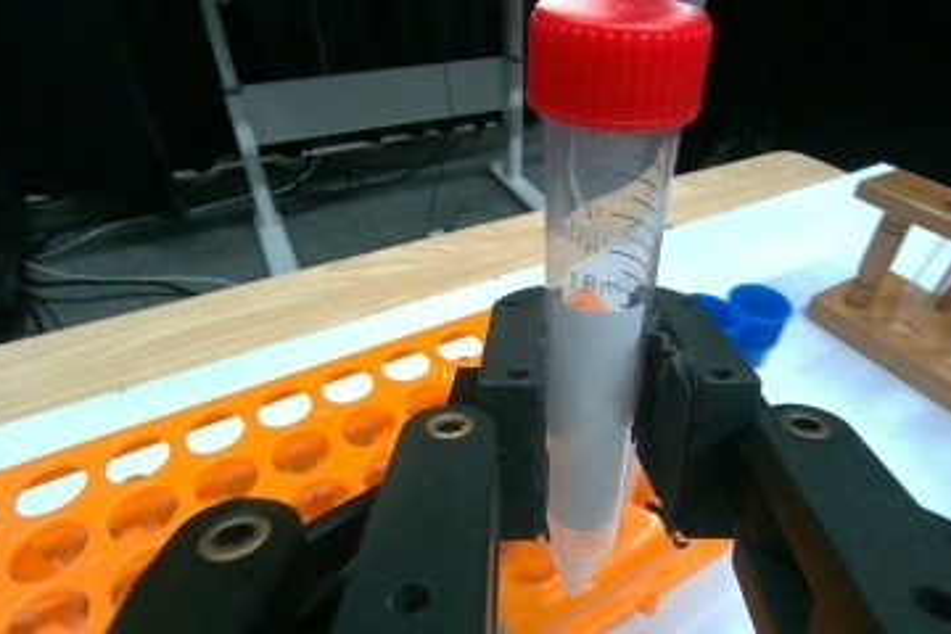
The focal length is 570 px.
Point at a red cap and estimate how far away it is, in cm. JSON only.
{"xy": [619, 51], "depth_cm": 5.7}
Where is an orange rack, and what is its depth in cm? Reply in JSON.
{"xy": [289, 442], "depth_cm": 18.9}
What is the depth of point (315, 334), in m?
0.30
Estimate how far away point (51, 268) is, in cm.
142.3
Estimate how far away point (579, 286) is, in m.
0.07
